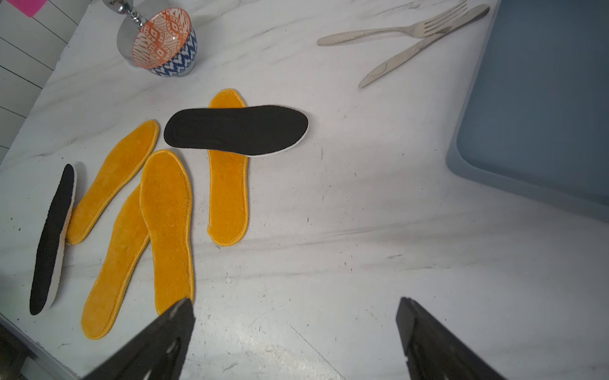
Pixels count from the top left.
tcp to the knife along the approach axis, how far
(in cm) Leave out the unit.
Answer: 28.6
Which side of the fingers is the knife on, and how far over in cm? Leave out the unit. Use signs: + is left.
Answer: -17.4
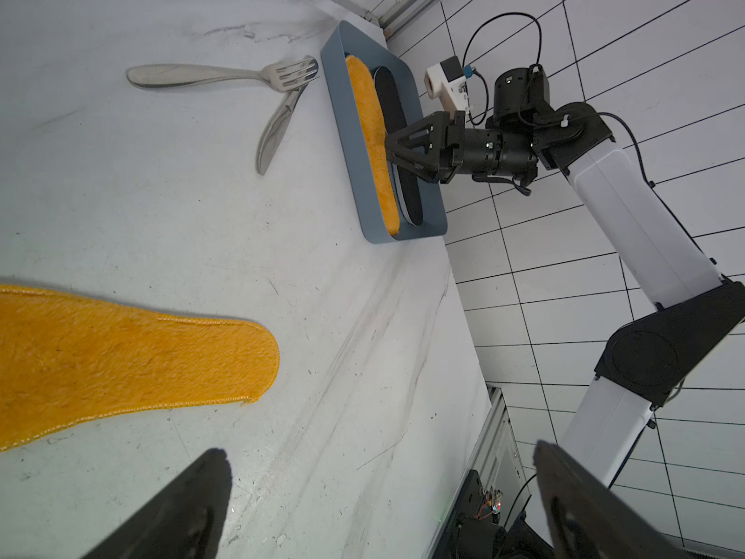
tcp to the metal utensil seen at (288,76) along the approach axis, how far
(in cm) Leave out the unit.
Answer: 35.1
Which side of the fingers is the metal utensil seen at (288,76) on, and how far over in cm? Leave out the unit. Use signs: + is left.
Answer: +9.5
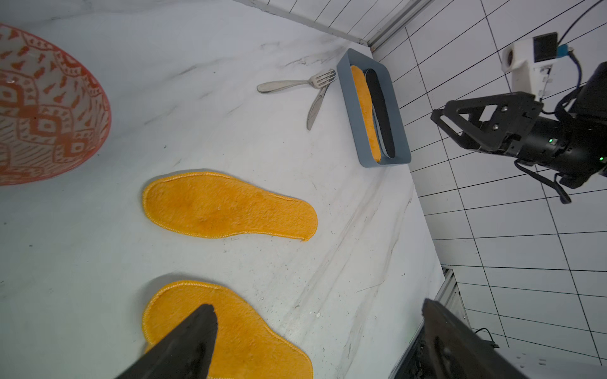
tcp to the knife along the approach axis, how far
(in cm) Leave out the unit.
Answer: 40.8
Which side of the fingers is the knife on, and how far over in cm? Leave out the unit. Count left as positive.
Answer: -0.9
